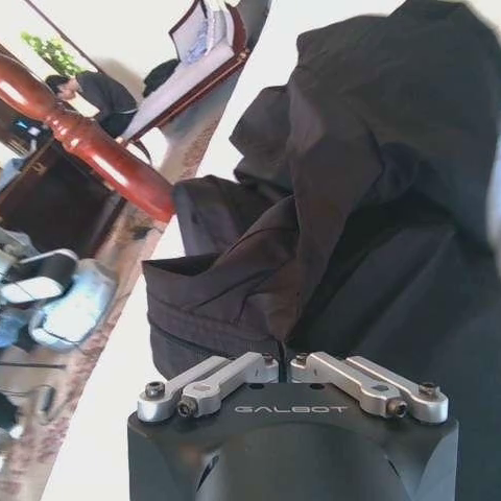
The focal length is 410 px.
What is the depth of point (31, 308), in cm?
245.9
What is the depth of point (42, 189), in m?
3.170
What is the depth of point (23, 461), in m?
2.113
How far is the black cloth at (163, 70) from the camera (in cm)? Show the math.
True size ≈ 42.6 cm
Opposite edges: (145, 87), (177, 59)
Size in the image = √((177 − 145)² + (87 − 59)²) = 43 px
Depth = focal length × true size ÷ size in the image = 410 × 42.6 ÷ 43 = 406.2 cm
